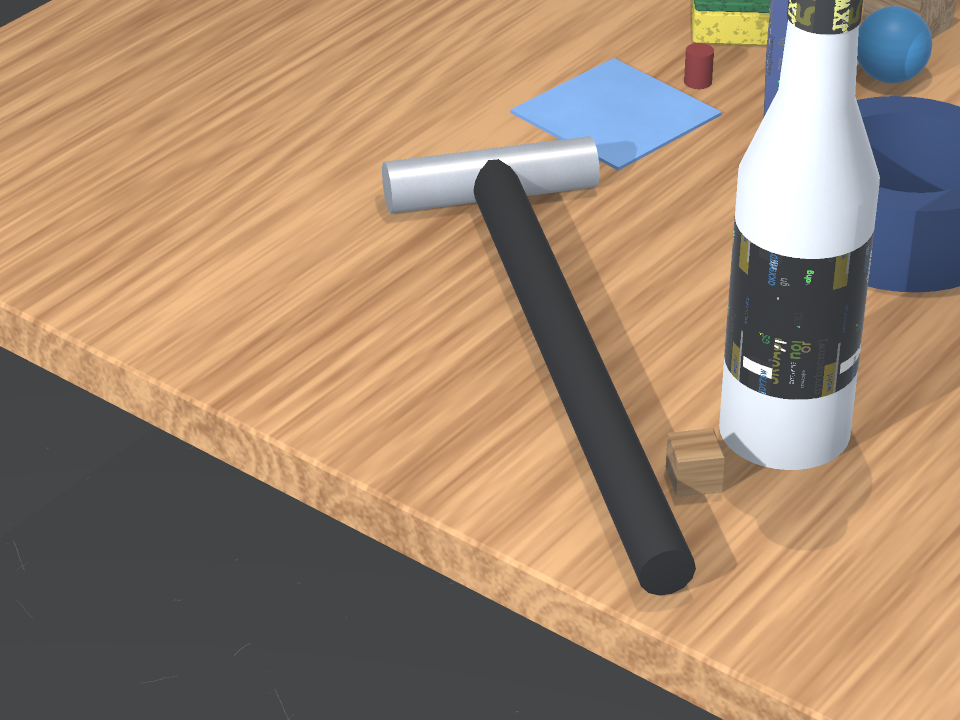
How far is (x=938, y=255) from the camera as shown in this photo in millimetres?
1200

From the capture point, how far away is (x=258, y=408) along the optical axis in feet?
3.731

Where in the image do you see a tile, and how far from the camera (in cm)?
(617, 112), 134.6 cm

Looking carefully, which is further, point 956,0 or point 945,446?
point 956,0

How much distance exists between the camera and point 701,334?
1184mm

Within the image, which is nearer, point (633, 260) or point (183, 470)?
point (633, 260)

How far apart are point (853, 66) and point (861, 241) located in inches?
3.12

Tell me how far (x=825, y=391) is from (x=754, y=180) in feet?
0.355

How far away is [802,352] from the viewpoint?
3.484 feet

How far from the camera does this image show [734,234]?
1.059 meters

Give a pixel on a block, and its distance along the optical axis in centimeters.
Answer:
[695,462], 107.5 centimeters

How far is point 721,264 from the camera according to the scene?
1.232 meters

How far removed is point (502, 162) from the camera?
1262mm

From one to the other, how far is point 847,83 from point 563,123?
350 mm

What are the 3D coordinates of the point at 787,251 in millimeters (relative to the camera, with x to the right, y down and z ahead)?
(130, -46, 1033)

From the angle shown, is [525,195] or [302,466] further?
[525,195]

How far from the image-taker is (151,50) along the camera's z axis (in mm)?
1405

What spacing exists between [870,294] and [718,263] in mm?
78

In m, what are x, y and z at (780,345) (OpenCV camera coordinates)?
(0.130, -0.006, 1.062)
